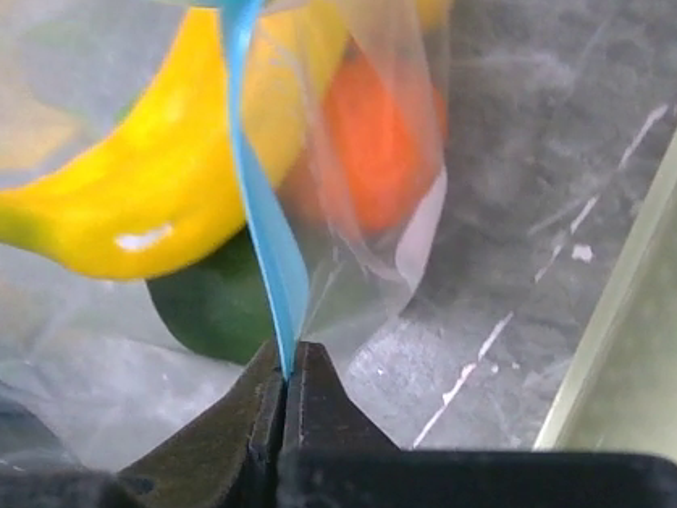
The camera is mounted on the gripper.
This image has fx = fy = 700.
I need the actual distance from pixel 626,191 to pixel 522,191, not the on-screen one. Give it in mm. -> ~39 mm.
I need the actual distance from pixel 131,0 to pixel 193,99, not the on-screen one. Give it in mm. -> ~189 mm.
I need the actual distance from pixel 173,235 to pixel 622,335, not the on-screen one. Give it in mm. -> ~182 mm.
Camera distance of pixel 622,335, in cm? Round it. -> ~28 cm.
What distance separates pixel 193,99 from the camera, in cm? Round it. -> ~20 cm.
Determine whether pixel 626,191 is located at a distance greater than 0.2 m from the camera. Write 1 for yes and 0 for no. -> 1
